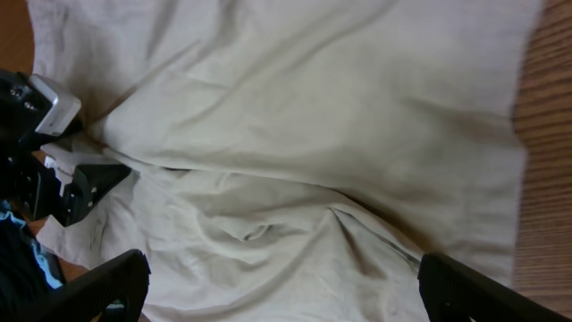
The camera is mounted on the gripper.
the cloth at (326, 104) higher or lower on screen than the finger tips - Higher.
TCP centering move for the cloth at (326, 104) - Right by 3.7 centimetres / up by 0.9 centimetres.
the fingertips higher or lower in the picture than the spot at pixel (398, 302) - Higher.
